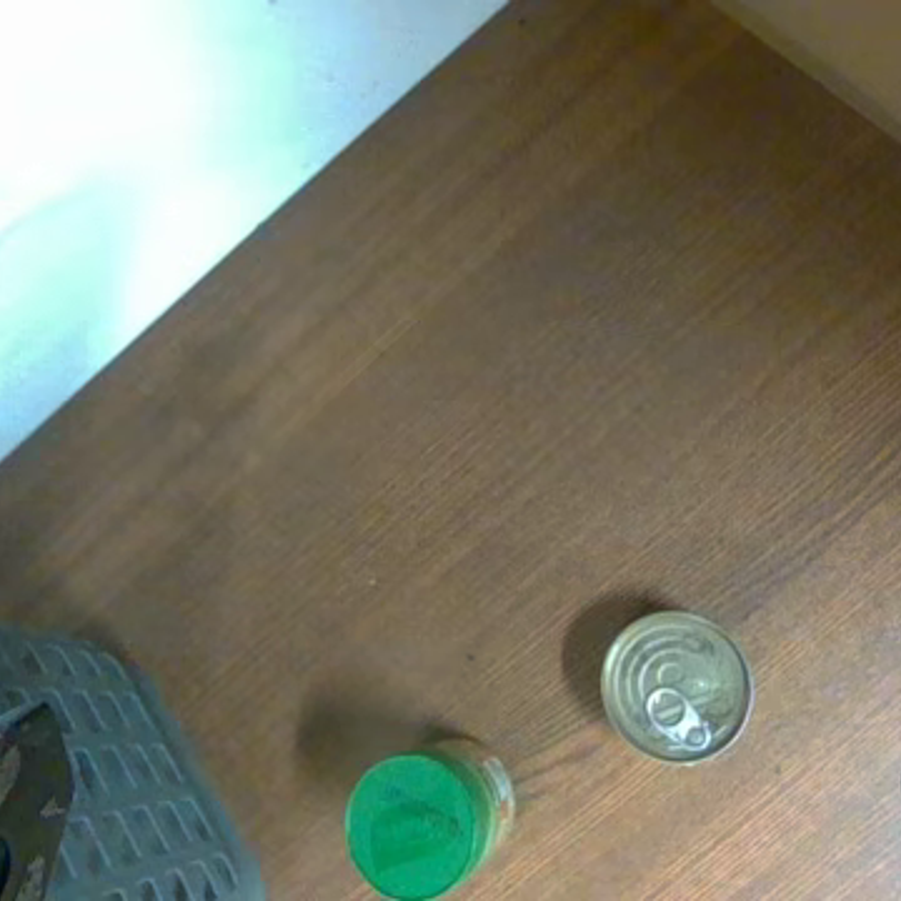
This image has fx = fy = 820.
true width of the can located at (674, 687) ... 7.5 centimetres
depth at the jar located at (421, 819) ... 37.9 centimetres
